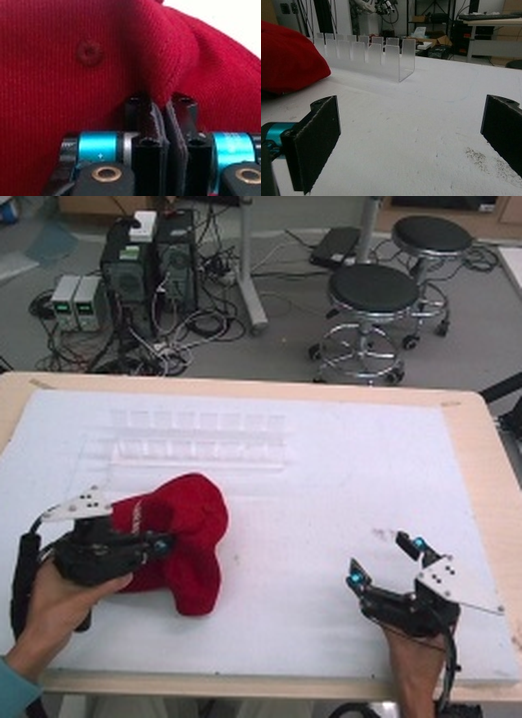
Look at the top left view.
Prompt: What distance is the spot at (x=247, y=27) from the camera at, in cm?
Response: 43.3 centimeters

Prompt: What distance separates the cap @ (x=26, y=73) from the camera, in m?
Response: 0.098 meters

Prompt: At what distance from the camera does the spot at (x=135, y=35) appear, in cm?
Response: 10.0 centimeters

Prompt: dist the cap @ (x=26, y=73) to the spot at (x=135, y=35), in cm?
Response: 3.3 centimeters

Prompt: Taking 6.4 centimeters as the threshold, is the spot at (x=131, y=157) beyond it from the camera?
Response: Yes

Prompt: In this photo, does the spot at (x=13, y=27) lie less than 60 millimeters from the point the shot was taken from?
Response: No

